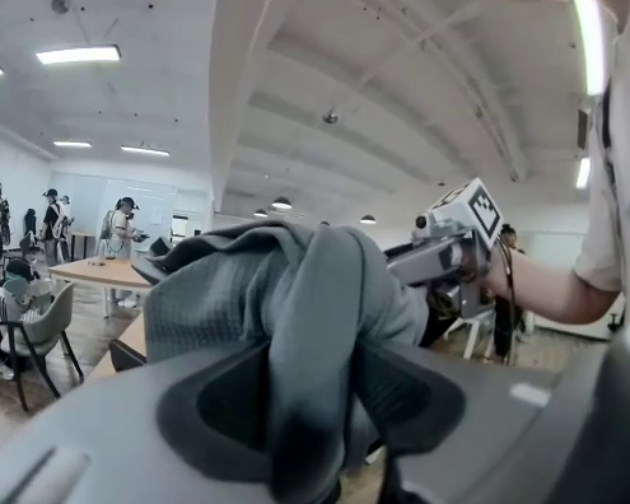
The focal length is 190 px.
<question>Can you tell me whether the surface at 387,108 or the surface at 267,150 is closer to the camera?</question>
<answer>the surface at 387,108</answer>
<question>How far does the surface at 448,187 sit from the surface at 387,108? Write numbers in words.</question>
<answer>three hundred sixty-eight centimetres</answer>
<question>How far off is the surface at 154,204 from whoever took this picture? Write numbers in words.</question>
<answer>four hundred twenty-three centimetres</answer>
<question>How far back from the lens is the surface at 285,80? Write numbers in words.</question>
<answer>two hundred thirty-seven centimetres</answer>
